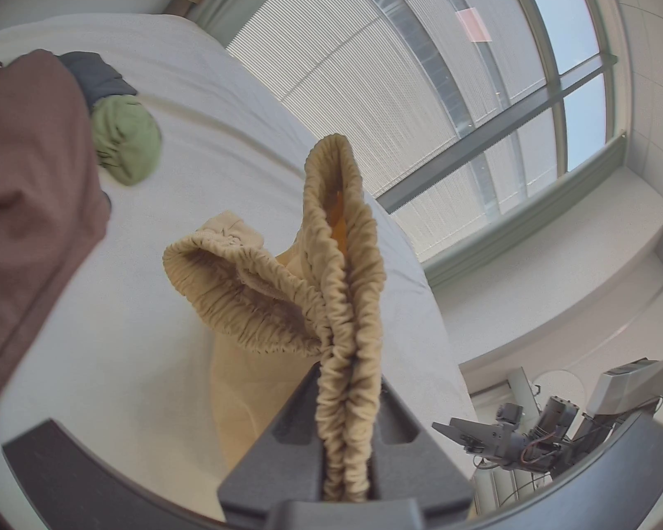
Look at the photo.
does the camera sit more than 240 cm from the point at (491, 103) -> No
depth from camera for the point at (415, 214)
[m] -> 1.496 m
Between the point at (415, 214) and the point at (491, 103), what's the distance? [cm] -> 97.3 cm
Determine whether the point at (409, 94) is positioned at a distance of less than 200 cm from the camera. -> Yes
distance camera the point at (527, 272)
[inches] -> 58.2 in
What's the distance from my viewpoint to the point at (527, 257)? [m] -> 1.508 m
